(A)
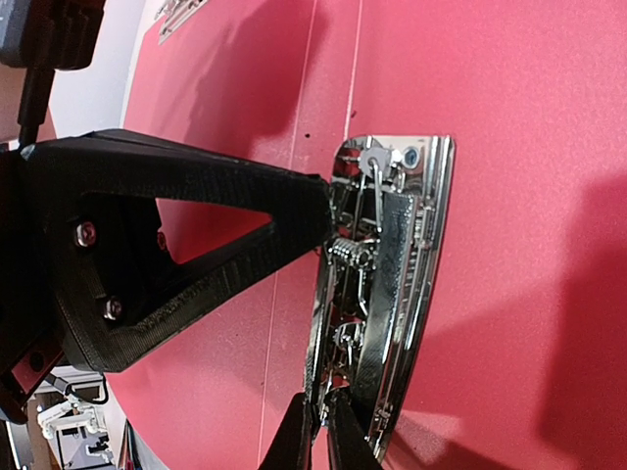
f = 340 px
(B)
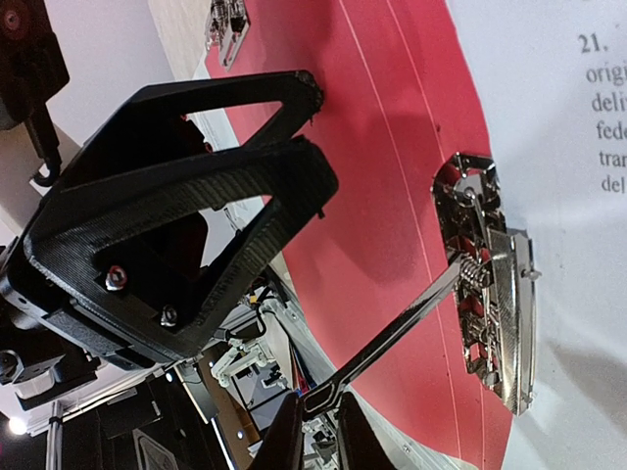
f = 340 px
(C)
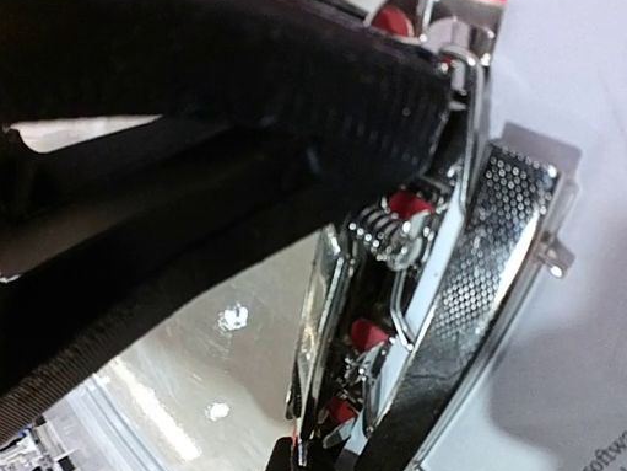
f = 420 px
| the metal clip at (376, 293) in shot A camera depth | 8.0 cm. |
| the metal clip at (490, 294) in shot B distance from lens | 8.4 cm. |
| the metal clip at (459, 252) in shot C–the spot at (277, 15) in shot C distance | 4.3 cm. |
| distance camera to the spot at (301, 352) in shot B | 87.3 cm. |
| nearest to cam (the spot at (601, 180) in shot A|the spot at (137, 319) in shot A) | The spot at (601, 180) in shot A. |
